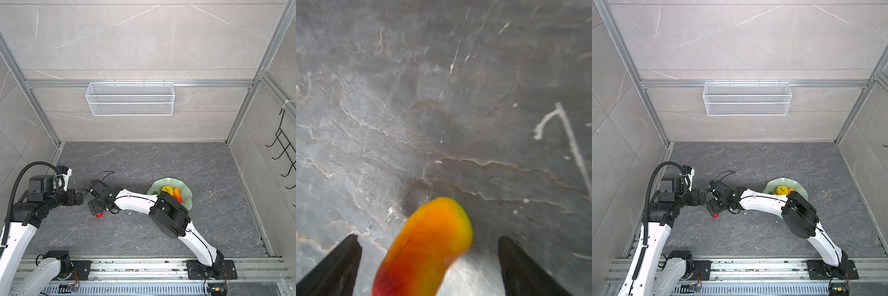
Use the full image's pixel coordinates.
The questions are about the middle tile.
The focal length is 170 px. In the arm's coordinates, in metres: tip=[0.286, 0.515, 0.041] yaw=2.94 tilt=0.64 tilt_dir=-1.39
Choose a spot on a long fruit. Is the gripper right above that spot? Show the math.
Long fruit: pixel (423, 256)
Going straight down, the gripper lands at: (435, 242)
Offset right in the image ≈ -0.002 m
Offset up in the image ≈ -0.001 m
Image right, in the arm's axes = (cos(yaw), sin(yaw)) = (cos(2.94), sin(2.94)) = (-0.980, 0.200)
Image up, in the arm's axes = (-sin(yaw), cos(yaw)) = (-0.200, -0.980)
Move = offset right × image right + offset up × image up = -0.002 × (-0.980, 0.200) + (-0.001) × (-0.200, -0.980) = (0.002, 0.001) m
Target = tip + move = (0.286, 0.515) + (0.002, 0.001) = (0.288, 0.516) m
Distance to move = √(0.002² + 0.001²) = 0.002 m
Lined up (within 0.02 m)? 0.002 < 0.02, so yes
